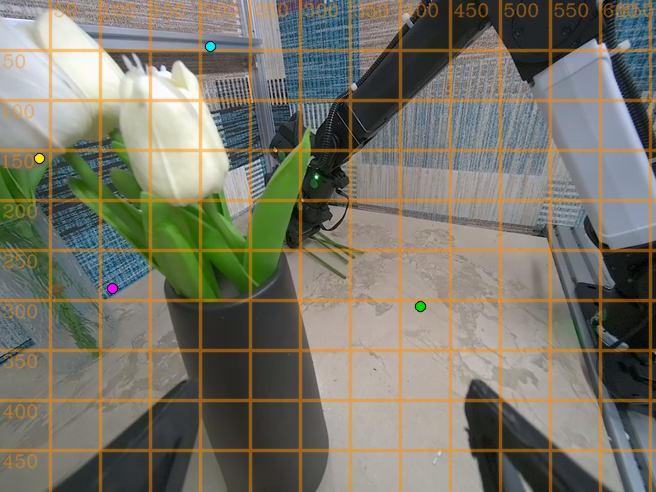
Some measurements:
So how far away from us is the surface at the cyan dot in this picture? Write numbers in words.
Fifty-eight centimetres.
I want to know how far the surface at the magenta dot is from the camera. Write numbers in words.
Fifty-five centimetres.
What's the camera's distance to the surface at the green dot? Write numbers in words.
Forty-three centimetres.
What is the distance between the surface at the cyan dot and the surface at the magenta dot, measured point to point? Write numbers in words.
Fifty-one centimetres.
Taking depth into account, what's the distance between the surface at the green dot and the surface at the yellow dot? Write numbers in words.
Forty-three centimetres.
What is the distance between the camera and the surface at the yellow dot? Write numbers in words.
Nine centimetres.
